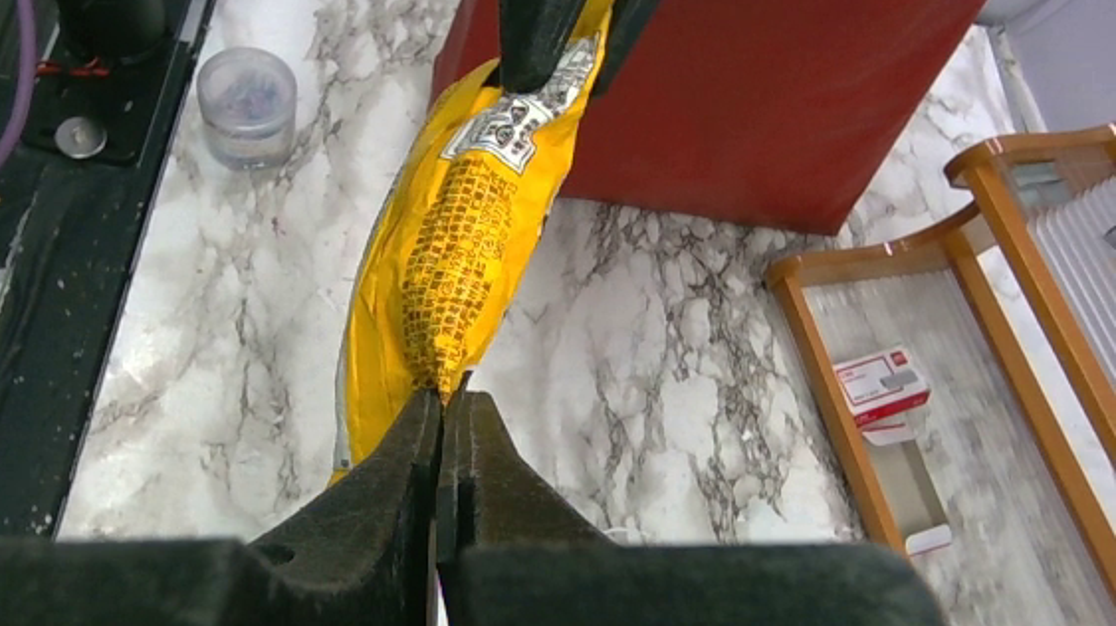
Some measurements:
width of the small red-and-white carton (centimetres) ... 4.1
front-most of the small red-and-white carton, the yellow packet ... yellow packet
